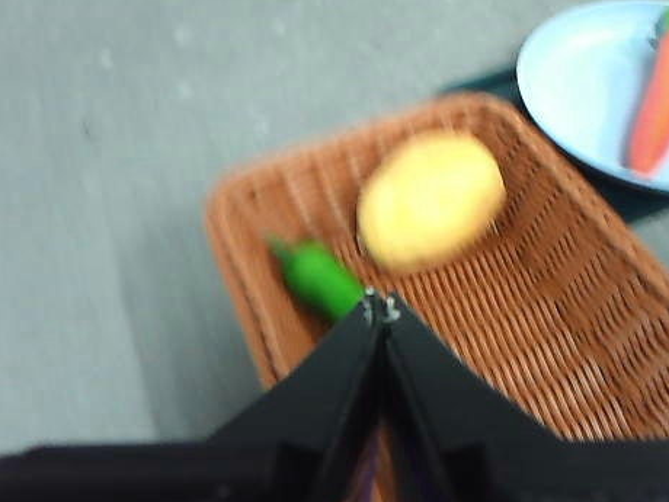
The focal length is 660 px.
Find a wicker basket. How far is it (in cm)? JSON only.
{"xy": [559, 307], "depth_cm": 36.8}
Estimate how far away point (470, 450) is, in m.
0.063
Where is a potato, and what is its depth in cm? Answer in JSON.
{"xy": [435, 194], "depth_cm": 35.2}
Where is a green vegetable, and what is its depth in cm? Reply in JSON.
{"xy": [316, 278], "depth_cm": 35.3}
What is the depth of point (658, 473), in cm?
5.4
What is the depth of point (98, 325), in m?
0.387
